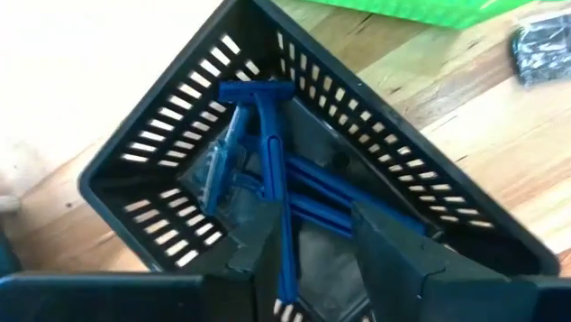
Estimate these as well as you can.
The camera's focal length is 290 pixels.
Comparing the spot at pixel (505, 112) and the spot at pixel (237, 65), the smaller distance from the camera belongs to the spot at pixel (237, 65).
The distance of the spot at pixel (505, 112) from the spot at pixel (158, 105) is about 0.189 m.
Relative to the camera, the spot at pixel (158, 105) sits at a depth of 0.124 m.
Seen from the camera, the spot at pixel (119, 145) lies at a depth of 0.124 m.
The scene depth at the spot at pixel (64, 180) is 0.186 m.
From the viewpoint of this photo, the spot at pixel (493, 262) is 0.119 m away.
From the viewpoint of this photo, the spot at pixel (343, 157) is 0.171 m away.
